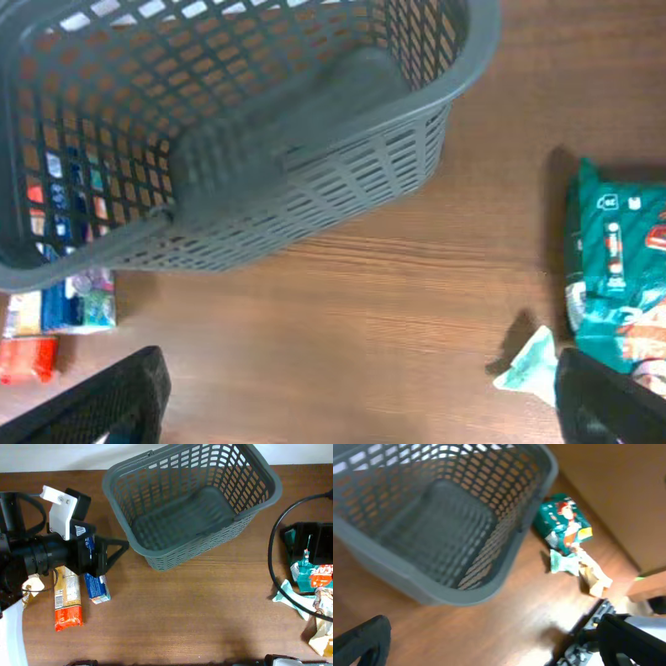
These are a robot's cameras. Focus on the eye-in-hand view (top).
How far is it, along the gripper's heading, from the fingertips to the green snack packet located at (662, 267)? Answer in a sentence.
The green snack packet located at (662, 267) lies ahead of the gripper tips, along the gripper axis, by 25.9 centimeters.
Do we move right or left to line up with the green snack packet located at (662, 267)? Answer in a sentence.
Aligning the TCP with the green snack packet located at (662, 267) requires a shift to the right.
